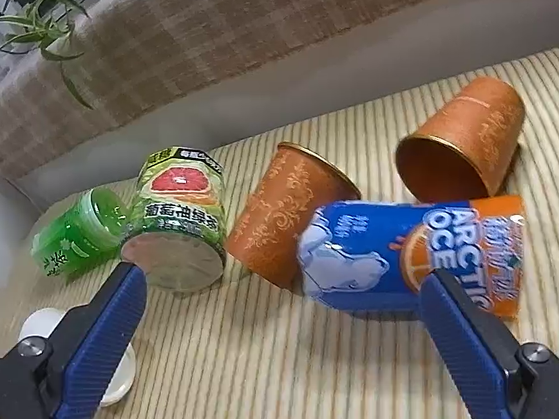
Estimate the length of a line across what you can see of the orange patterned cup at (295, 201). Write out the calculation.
Real size ≈ 8.5 cm
Endpoints: (247, 266), (326, 161)
Size in the image = sqrt((326 - 247)^2 + (266 - 161)^2) = 131 px
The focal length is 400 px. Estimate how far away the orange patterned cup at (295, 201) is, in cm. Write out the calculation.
Distance from the camera = focal length * real size / size in the image = 400 * 8.5 / 131 = 26.0 cm
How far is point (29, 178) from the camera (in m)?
0.572
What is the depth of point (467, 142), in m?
0.206
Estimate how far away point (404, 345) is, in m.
0.209
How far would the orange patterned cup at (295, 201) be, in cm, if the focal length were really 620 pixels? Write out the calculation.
Distance from the camera = focal length * real size / size in the image = 620 * 8.5 / 131 = 40.2 cm
